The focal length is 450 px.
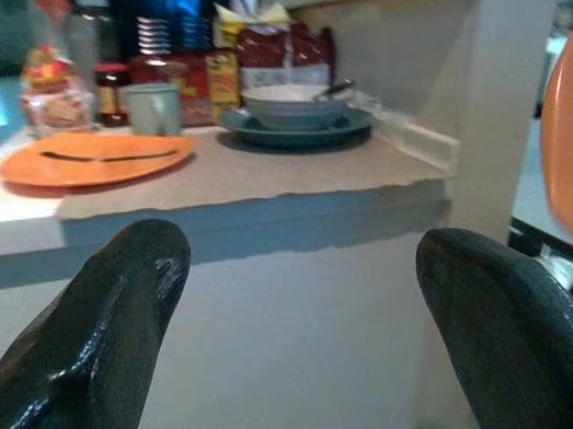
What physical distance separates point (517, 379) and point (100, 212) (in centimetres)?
39.0

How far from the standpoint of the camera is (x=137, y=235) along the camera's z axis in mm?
86

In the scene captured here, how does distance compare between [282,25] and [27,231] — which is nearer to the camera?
[27,231]

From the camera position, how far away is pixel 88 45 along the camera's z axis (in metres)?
0.777

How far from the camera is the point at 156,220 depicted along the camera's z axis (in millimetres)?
95

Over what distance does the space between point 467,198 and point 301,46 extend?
390 mm

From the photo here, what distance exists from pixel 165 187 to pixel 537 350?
425 mm

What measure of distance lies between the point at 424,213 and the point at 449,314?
1.367ft

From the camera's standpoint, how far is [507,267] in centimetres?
7.5

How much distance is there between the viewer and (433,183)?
477 millimetres

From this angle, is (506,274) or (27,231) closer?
(506,274)

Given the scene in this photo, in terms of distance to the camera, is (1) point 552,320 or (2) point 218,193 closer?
(1) point 552,320

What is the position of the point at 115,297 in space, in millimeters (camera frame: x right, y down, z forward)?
(-26, 12, 66)

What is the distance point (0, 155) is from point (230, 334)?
40.9 cm

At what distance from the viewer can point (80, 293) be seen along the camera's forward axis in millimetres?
67

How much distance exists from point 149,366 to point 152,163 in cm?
46.0

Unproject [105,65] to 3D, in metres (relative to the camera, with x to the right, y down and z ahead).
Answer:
(-0.312, -0.258, 0.748)

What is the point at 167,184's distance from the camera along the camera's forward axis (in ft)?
1.515

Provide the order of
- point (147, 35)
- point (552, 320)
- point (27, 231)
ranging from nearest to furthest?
point (552, 320), point (27, 231), point (147, 35)

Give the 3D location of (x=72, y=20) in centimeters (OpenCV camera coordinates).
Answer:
(-37.9, -34.5, 76.2)

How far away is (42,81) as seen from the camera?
644mm

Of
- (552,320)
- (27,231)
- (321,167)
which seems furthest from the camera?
(321,167)

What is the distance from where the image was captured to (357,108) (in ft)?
2.201
